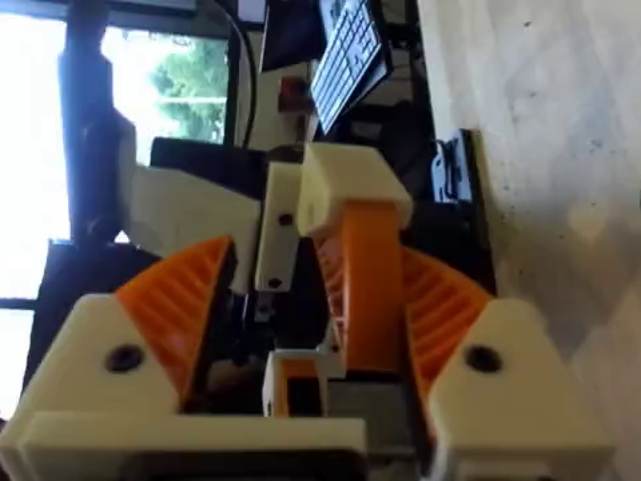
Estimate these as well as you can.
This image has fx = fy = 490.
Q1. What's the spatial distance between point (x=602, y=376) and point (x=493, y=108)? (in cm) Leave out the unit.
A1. 23.6

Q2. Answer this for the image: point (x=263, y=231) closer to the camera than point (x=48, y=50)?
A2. Yes

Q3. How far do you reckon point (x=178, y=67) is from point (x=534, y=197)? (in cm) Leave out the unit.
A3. 307.3

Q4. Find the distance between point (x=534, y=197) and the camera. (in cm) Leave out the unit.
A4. 36.2

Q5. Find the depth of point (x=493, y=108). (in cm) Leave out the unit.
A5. 42.6

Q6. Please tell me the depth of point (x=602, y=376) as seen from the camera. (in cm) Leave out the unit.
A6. 28.6

